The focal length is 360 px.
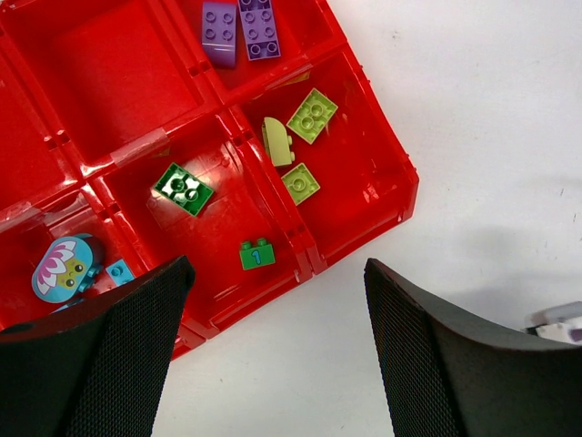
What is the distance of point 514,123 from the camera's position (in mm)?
412

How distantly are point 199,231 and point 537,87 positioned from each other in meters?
0.42

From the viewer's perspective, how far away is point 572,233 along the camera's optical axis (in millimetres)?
429

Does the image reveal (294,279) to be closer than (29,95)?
No

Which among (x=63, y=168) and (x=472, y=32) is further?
(x=472, y=32)

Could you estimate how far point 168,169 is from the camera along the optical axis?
1.097ft

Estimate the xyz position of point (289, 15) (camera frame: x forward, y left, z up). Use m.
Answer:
(0.346, 0.000, 0.201)

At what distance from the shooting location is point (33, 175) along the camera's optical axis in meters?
0.33

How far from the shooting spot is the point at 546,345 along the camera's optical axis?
63 mm

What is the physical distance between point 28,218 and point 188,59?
0.565 ft

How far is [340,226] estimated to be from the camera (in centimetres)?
37.9

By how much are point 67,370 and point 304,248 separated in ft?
0.78

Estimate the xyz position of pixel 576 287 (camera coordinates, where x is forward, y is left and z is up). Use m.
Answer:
(0.433, -0.352, -0.082)

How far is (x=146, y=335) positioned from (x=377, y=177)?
0.30m

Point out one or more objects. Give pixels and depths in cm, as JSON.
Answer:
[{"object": "red tray", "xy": [400, 196], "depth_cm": 34.5}]

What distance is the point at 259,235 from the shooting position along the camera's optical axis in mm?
367

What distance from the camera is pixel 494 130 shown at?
0.41m

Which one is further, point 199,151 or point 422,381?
point 199,151
